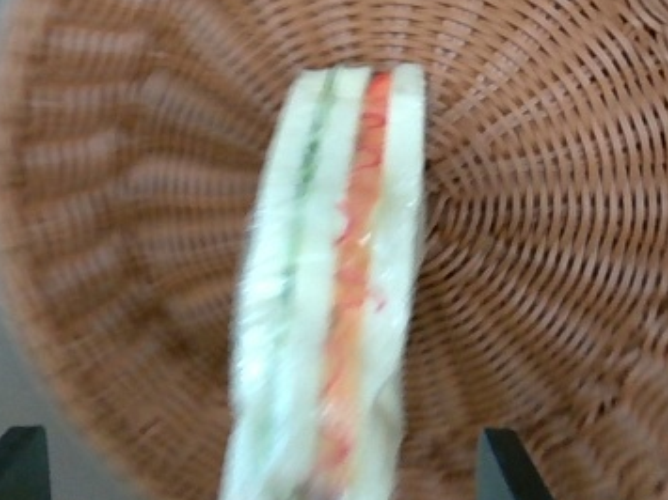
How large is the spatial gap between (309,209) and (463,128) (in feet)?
0.270

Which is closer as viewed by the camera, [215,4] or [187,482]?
[215,4]

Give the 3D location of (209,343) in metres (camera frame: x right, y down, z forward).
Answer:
(-0.053, 0.039, 0.311)

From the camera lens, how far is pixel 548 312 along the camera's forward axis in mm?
284

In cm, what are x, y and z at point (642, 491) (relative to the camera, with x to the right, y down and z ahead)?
(10.7, 8.3, 25.9)

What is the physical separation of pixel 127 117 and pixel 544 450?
21.1 centimetres

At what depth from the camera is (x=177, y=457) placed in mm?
295

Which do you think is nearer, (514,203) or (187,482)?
(514,203)

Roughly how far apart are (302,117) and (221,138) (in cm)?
5.9

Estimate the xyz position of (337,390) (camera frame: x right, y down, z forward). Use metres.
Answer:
(0.001, 0.038, 0.201)

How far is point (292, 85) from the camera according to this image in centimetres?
27.0

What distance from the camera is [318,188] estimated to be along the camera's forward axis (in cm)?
21.7

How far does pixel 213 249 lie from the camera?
0.975 feet

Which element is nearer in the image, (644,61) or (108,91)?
(644,61)

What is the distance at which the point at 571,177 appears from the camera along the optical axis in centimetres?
26.6

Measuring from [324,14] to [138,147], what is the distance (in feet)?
0.306

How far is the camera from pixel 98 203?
0.959 feet

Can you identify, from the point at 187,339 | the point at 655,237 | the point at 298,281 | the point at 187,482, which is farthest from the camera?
the point at 187,339

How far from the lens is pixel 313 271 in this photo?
207mm

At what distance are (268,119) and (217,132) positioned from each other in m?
0.022

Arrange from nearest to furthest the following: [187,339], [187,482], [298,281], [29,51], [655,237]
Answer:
[298,281] < [29,51] < [655,237] < [187,482] < [187,339]

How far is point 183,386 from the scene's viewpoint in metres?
0.308

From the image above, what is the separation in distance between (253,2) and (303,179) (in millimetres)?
91
